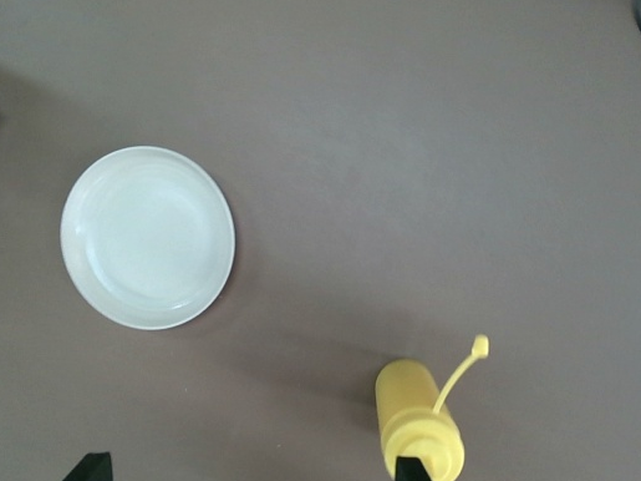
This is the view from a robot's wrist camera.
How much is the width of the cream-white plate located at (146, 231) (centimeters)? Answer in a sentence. Side to side, the width of the cream-white plate located at (146, 231) is about 19.9 cm.
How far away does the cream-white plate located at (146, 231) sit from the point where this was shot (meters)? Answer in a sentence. The cream-white plate located at (146, 231) appears at a camera distance of 0.541 m.
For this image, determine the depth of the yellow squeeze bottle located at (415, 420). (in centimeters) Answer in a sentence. From the viewpoint of this photo, the yellow squeeze bottle located at (415, 420) is 37.7 cm away.
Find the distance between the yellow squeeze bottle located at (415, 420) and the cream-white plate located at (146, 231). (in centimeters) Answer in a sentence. Between the yellow squeeze bottle located at (415, 420) and the cream-white plate located at (146, 231), the distance is 35.0 cm.
